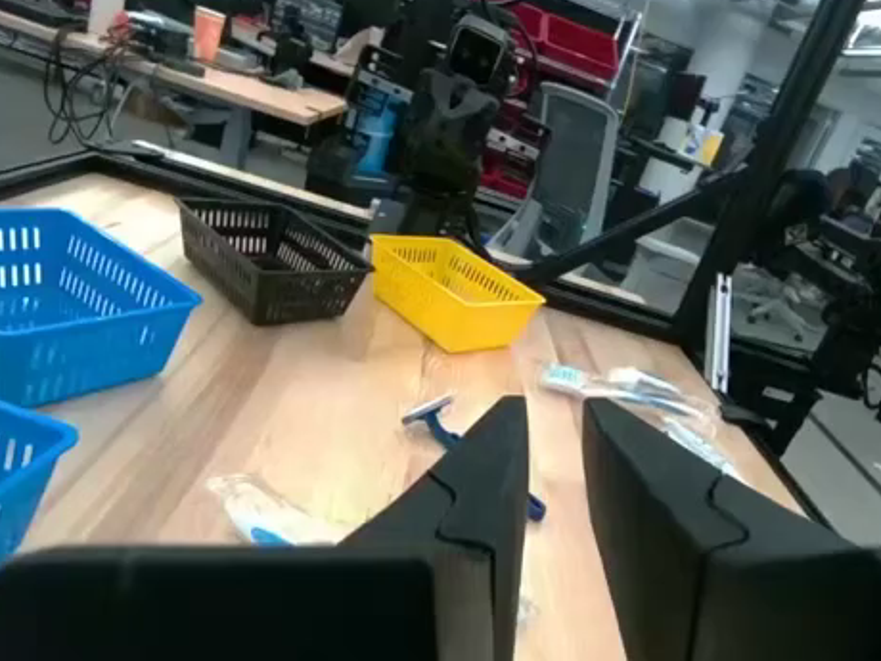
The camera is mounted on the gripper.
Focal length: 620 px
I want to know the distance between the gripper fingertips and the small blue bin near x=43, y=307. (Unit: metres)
0.434
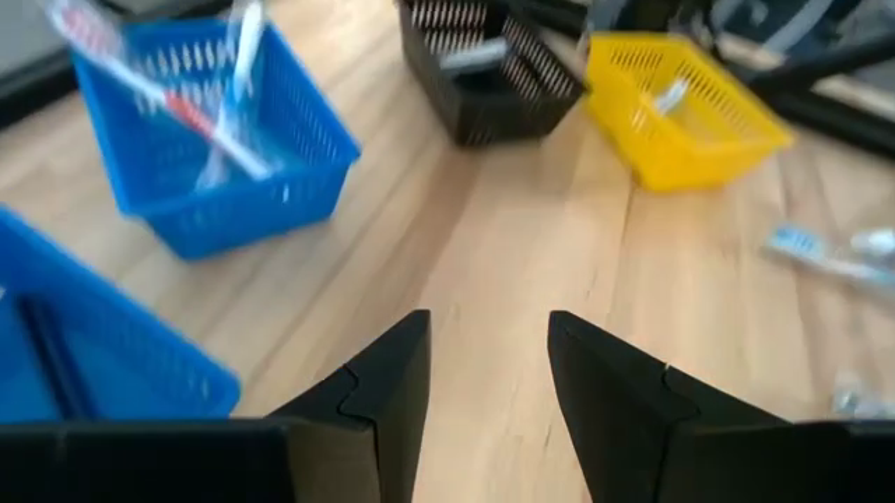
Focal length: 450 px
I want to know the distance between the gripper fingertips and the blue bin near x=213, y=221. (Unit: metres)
0.179
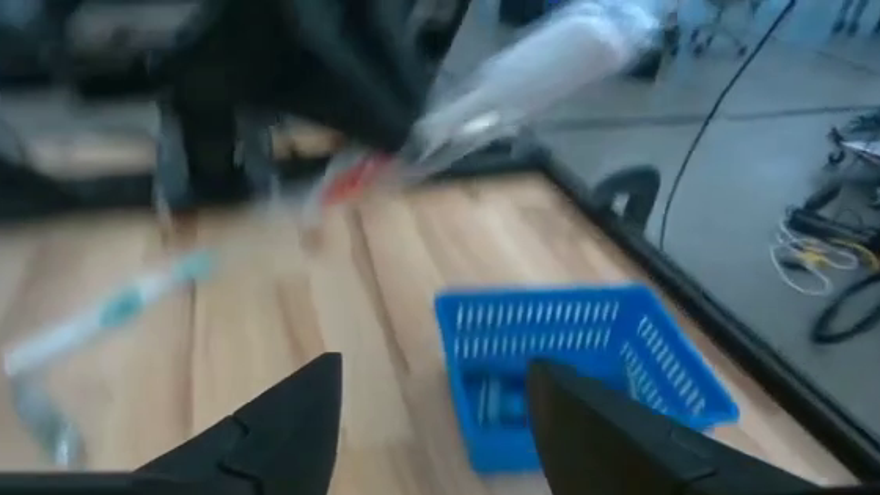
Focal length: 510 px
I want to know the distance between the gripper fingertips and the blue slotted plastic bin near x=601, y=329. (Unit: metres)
0.290
